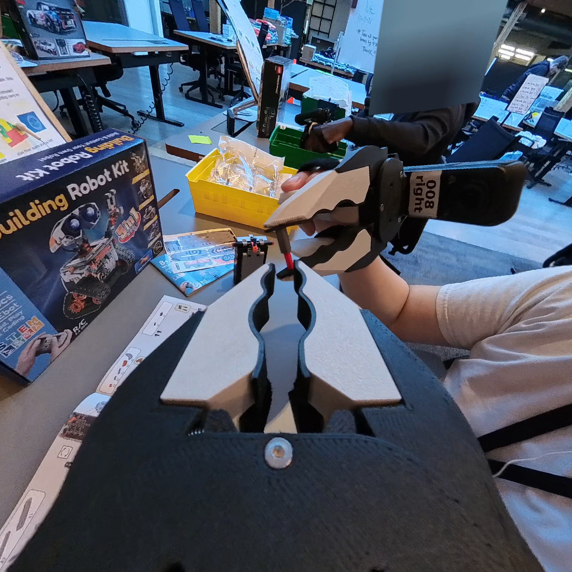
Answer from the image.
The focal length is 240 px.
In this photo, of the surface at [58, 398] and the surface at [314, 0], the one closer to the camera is the surface at [58, 398].
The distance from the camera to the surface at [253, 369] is 7.2cm.
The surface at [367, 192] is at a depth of 20.2cm.
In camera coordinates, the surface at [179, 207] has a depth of 65.6cm.
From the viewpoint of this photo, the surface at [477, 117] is 317.3cm away.
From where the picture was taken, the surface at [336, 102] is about 133.5cm away.
